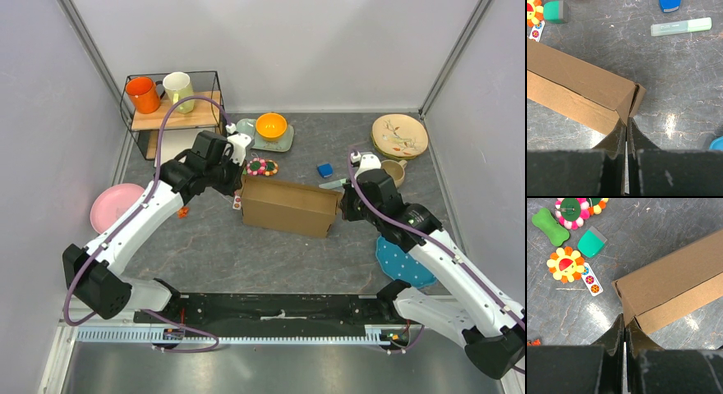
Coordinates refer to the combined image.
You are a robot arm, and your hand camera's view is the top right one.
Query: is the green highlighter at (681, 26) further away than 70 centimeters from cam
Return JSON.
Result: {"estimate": false}
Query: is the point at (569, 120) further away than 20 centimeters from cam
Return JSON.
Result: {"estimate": true}
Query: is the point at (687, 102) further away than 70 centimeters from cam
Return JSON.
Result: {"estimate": false}
